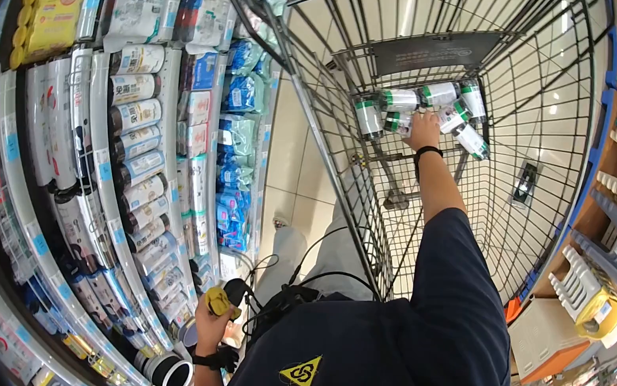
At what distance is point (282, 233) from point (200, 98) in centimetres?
79.2

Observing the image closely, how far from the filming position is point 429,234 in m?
0.356

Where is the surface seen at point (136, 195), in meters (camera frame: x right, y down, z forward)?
(-0.508, 0.013, 0.586)

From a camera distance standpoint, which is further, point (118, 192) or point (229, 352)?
point (118, 192)

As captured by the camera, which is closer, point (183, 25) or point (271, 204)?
point (183, 25)

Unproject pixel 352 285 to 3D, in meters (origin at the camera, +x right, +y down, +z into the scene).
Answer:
(0.108, 0.233, 0.572)

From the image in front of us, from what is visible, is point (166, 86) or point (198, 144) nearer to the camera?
point (166, 86)

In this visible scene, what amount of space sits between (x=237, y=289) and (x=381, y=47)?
698mm

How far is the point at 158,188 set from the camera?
654 mm

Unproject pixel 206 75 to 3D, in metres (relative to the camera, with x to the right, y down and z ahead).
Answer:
(-0.368, -0.408, 0.732)

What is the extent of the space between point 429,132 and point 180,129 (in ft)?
2.729

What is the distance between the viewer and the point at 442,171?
1.390ft

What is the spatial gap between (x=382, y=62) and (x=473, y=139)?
1.293ft

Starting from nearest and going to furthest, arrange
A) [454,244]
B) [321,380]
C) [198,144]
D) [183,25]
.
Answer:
[321,380] < [454,244] < [183,25] < [198,144]

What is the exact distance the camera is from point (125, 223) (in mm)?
566

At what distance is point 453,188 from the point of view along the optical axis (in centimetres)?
39.0

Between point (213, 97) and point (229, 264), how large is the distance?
0.898 m

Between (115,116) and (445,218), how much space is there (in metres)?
0.748

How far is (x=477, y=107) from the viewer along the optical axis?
0.569 meters

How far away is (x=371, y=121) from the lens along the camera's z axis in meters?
0.698

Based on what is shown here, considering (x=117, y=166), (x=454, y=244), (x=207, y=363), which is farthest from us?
(x=117, y=166)

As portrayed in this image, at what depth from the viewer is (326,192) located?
1.331m

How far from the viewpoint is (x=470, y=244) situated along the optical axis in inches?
11.16
